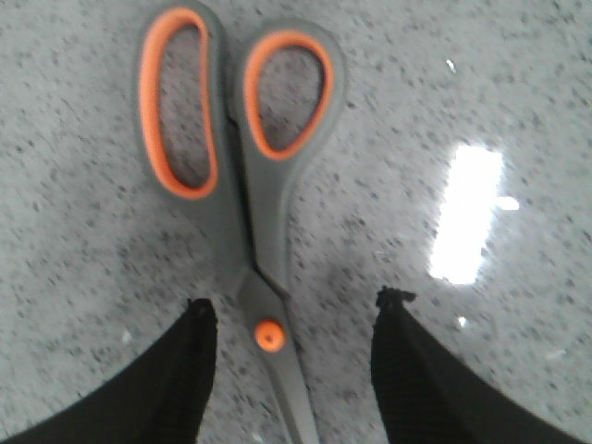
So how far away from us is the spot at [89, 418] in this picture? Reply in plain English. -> The range from the camera to the spot at [89, 418] is 6.5 cm.
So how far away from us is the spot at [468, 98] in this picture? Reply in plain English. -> The range from the camera to the spot at [468, 98] is 16.2 cm.
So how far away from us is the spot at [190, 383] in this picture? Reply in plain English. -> The range from the camera to the spot at [190, 383] is 8.8 cm.
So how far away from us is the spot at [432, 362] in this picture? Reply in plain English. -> The range from the camera to the spot at [432, 362] is 8.5 cm.
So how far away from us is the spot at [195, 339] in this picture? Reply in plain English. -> The range from the camera to the spot at [195, 339] is 9.1 cm.
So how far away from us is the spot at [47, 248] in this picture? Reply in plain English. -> The range from the camera to the spot at [47, 248] is 18.1 cm.
